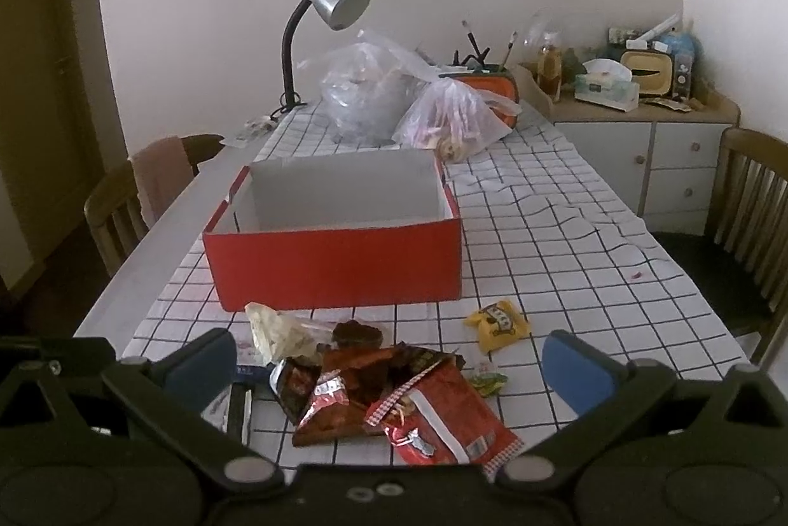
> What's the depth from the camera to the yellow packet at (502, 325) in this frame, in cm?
Its depth is about 45.3 cm.
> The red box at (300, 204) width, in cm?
Around 27.1 cm, I'd say.
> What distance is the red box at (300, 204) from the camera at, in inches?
It's roughly 27.0 in from the lens.
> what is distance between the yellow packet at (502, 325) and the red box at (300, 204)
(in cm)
36.0 cm
